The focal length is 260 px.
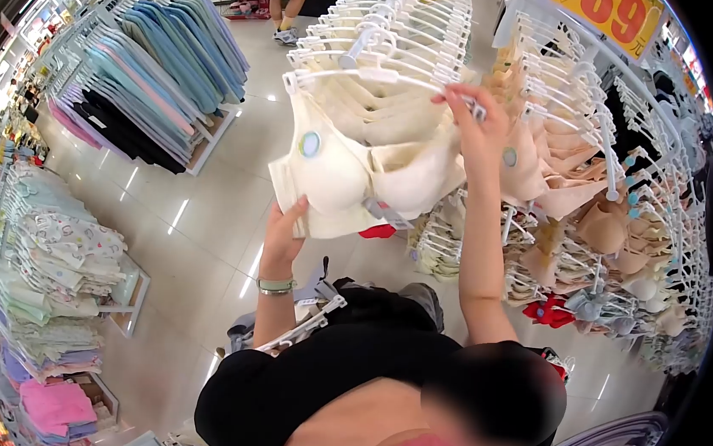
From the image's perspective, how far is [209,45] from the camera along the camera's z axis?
941mm

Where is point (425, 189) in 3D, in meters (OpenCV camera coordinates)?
(0.098, -0.047, 0.360)

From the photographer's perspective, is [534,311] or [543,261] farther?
[534,311]

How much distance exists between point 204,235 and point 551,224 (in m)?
1.89

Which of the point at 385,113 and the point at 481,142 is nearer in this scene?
the point at 481,142

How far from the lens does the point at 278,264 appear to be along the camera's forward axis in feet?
1.25

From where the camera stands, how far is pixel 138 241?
4.984ft

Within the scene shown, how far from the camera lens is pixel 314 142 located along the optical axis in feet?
1.11

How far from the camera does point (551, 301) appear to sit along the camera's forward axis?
0.96 m

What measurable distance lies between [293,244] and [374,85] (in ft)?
1.12

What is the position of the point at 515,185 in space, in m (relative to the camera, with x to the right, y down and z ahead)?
(0.317, -0.070, 0.443)

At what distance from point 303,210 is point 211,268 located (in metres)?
1.42

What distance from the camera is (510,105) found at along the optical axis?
14.39 inches

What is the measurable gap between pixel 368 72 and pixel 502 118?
0.546ft

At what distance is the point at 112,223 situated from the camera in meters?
1.48

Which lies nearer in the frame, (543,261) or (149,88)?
(543,261)

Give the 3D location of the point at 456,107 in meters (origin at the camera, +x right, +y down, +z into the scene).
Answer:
(0.116, -0.129, 0.260)

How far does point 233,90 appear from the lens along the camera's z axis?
4.105 ft

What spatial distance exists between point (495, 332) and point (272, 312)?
356 millimetres

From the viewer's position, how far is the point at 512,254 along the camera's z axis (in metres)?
0.93

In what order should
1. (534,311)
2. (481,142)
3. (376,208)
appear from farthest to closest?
(534,311), (376,208), (481,142)

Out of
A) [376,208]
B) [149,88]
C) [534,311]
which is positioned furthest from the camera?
[534,311]

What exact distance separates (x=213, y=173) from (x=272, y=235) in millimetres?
1553
